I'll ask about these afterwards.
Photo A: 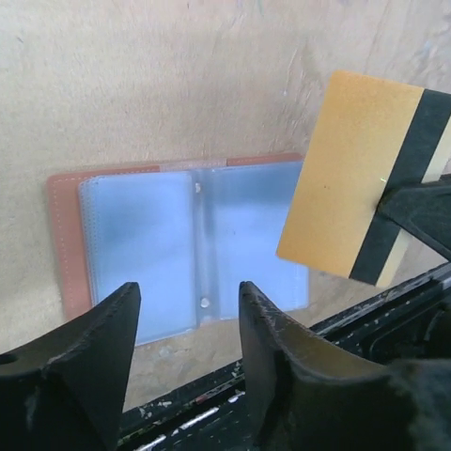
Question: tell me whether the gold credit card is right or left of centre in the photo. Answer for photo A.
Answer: Right

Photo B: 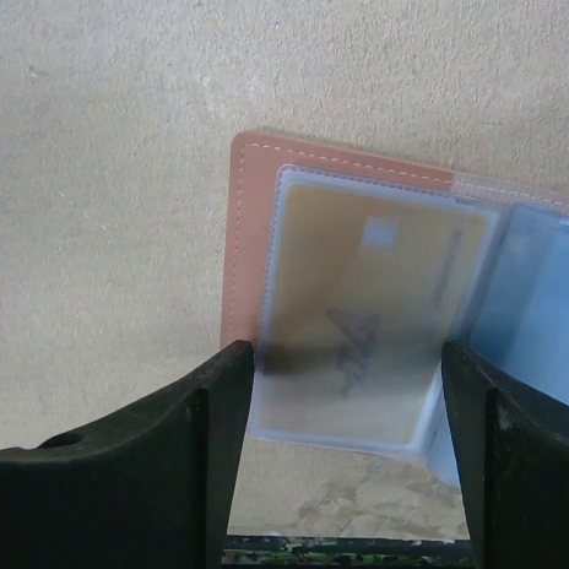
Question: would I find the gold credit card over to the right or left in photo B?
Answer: Right

